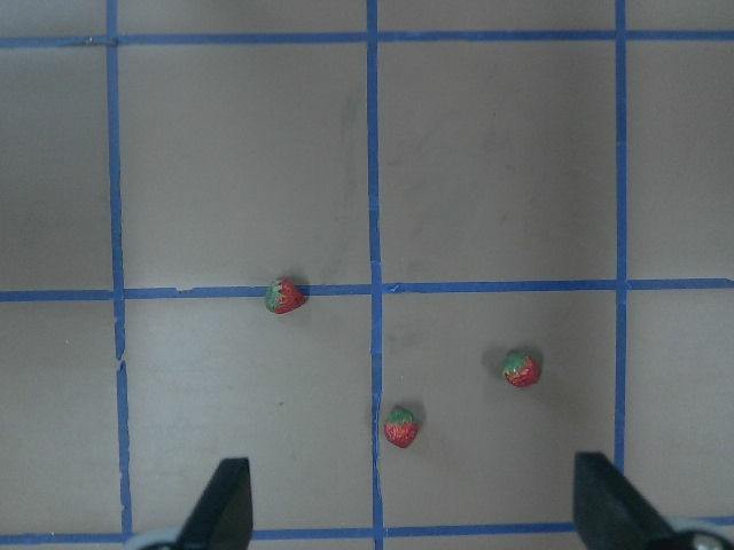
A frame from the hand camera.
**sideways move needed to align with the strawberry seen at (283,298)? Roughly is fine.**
From here, 0.09 m to the left.

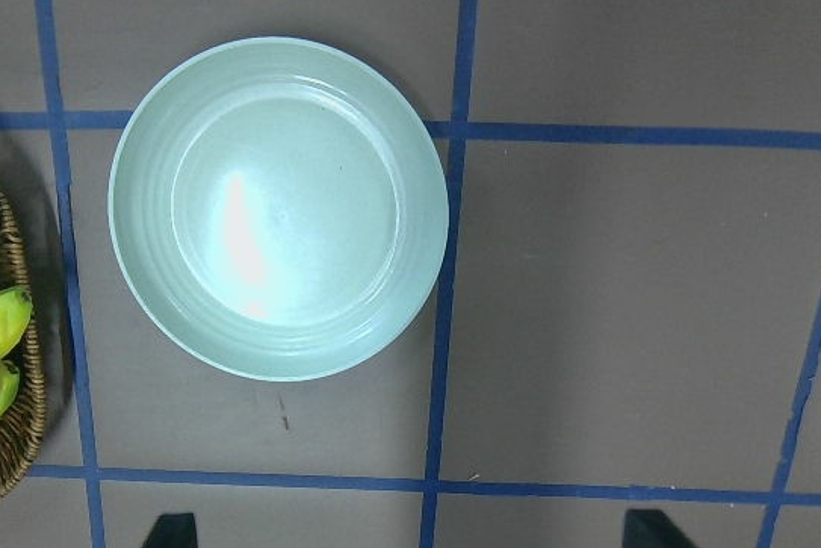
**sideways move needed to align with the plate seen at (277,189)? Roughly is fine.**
From here, 0.07 m to the left.

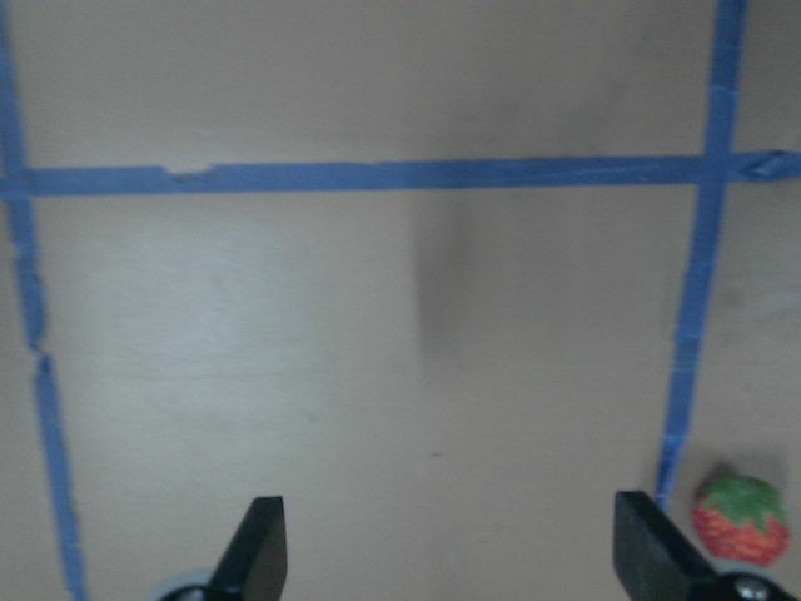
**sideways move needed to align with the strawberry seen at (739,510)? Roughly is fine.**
From here, 0.11 m to the right.

